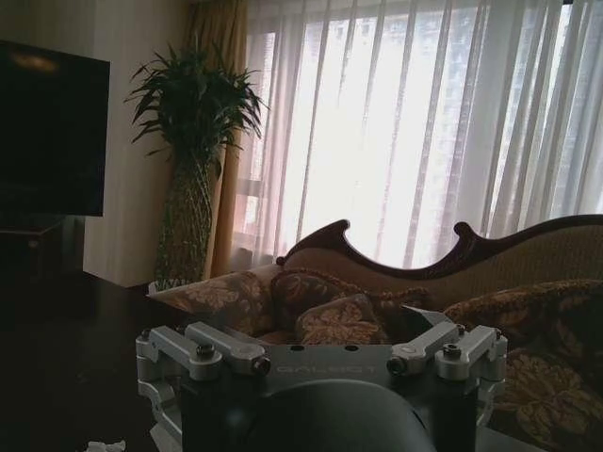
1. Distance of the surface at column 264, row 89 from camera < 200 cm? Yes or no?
No
